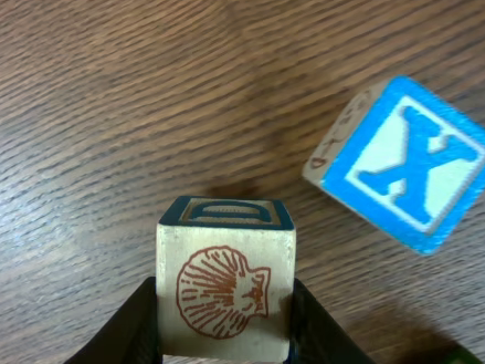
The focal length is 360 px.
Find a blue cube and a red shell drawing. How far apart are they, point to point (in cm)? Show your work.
Blue cube: at (406, 160), depth ≈ 7.7 cm
Red shell drawing: at (221, 287), depth ≈ 7.7 cm
Difference in the image plane ≈ 4.8 cm
Depth difference = 7.7 − 7.7 = 0.0 cm
Distance = √(difference in the image plane² + depth difference²) = √(4.8² + 0.0²) = 4.8 cm
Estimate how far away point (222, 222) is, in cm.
8.0
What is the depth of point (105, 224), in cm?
11.5
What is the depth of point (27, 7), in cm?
11.4
